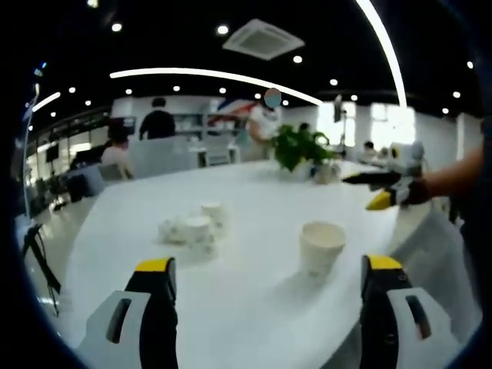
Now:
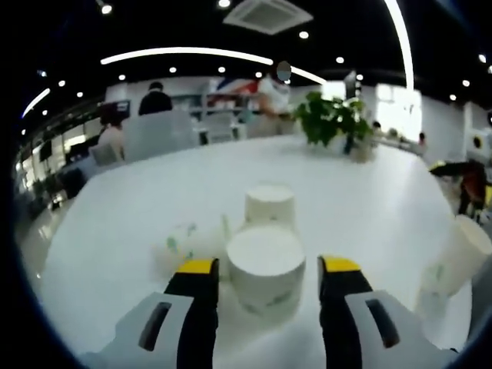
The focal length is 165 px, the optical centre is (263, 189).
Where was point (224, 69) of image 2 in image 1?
[224, 90]
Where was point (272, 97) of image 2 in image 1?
[260, 124]
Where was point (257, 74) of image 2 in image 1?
[256, 96]
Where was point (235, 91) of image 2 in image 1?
[235, 112]
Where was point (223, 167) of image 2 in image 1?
[207, 188]
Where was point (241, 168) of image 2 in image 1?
[219, 190]
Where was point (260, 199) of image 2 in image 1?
[204, 206]
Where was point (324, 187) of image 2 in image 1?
[269, 204]
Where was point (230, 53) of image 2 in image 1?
[230, 75]
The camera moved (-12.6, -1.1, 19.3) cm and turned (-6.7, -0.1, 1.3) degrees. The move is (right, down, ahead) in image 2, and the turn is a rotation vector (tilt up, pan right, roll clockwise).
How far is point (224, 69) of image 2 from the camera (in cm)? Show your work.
Match in image 1: (224, 90)
Lens distortion: too large to triangulate
Depth by eye ≈ 423.3 cm
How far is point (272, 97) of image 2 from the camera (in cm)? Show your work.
Match in image 1: (260, 124)
Lens distortion: too large to triangulate
Depth by eye ≈ 141.4 cm
